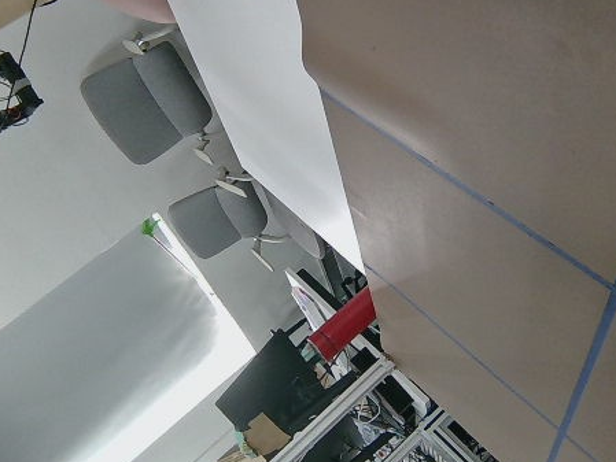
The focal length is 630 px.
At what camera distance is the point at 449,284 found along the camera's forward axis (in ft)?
2.75

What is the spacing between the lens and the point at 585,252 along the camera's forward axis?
0.54 m

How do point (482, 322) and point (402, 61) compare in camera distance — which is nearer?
point (402, 61)

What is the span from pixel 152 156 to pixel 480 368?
7.237 ft

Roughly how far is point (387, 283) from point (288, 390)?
4.225ft

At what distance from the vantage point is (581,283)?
0.58 metres

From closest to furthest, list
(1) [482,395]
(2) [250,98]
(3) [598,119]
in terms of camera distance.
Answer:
(3) [598,119], (1) [482,395], (2) [250,98]

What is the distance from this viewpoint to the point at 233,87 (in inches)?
54.49

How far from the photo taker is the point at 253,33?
1.10 metres

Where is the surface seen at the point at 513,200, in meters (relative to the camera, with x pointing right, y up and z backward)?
(0.190, 0.028, -0.579)

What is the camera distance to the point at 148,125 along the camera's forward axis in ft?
9.26

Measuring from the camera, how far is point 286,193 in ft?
5.29

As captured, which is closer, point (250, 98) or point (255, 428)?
point (250, 98)

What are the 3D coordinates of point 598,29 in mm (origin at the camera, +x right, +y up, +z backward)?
(176, 122, -376)

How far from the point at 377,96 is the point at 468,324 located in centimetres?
38.1

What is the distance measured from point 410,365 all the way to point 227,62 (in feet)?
2.38

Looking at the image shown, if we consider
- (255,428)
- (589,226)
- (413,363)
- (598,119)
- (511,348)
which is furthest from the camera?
(255,428)

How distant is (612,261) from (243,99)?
39.34 inches

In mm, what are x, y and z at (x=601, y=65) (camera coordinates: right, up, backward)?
(186, 105, -392)

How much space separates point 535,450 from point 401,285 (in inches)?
13.42

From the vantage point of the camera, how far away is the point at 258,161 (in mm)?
1614

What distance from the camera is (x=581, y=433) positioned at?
818 millimetres
